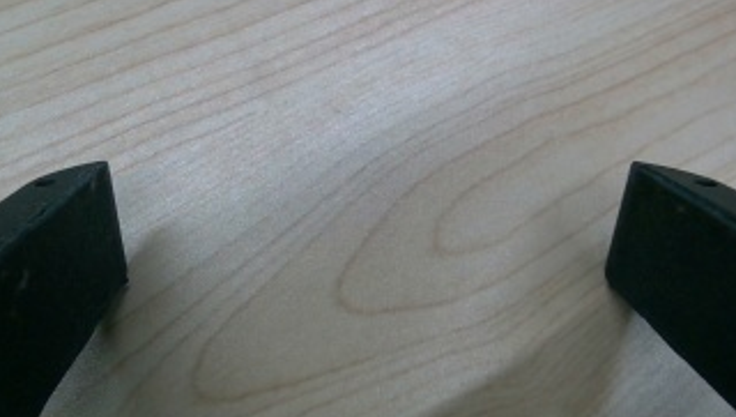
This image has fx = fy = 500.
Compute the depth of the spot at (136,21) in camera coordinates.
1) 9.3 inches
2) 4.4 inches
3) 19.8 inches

2

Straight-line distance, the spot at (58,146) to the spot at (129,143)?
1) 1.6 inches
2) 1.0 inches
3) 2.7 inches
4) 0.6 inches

4

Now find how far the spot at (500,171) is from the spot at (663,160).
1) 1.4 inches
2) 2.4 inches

1

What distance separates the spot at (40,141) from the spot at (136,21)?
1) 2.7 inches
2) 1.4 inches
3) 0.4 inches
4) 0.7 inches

2

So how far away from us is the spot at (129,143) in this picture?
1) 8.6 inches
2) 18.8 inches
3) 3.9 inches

3

